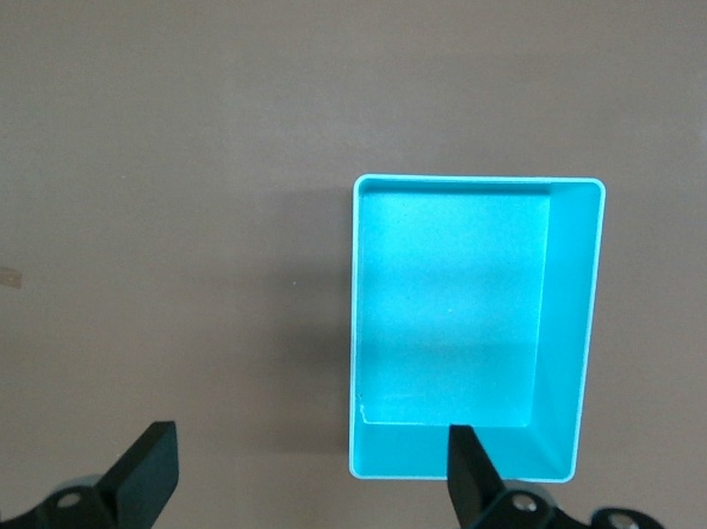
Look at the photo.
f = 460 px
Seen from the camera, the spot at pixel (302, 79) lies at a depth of fifty-two centimetres.
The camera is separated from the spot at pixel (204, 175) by fifty-four centimetres.
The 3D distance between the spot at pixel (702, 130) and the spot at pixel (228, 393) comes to sixty-four centimetres.
